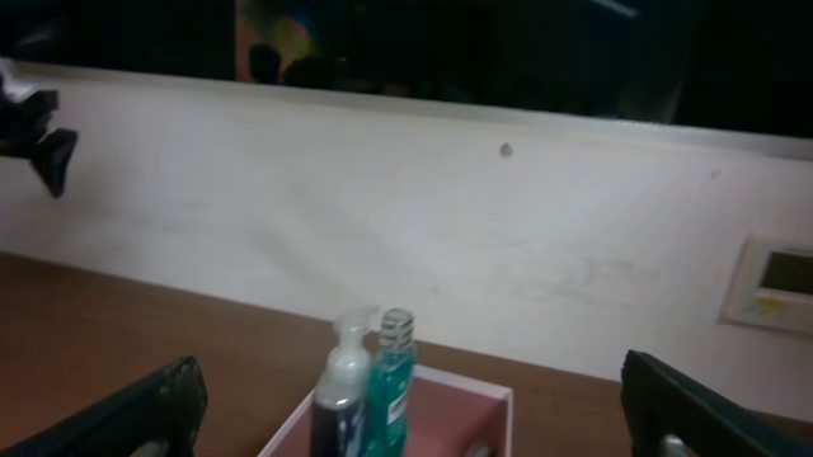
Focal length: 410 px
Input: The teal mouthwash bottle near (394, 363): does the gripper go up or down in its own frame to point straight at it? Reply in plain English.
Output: To aim directly at the teal mouthwash bottle near (394, 363), the end effector must shift, in its own frame, down.
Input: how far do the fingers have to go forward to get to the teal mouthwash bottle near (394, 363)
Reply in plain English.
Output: The along-axis distance from the fingertips to the teal mouthwash bottle near (394, 363) works out to 0.231 metres.
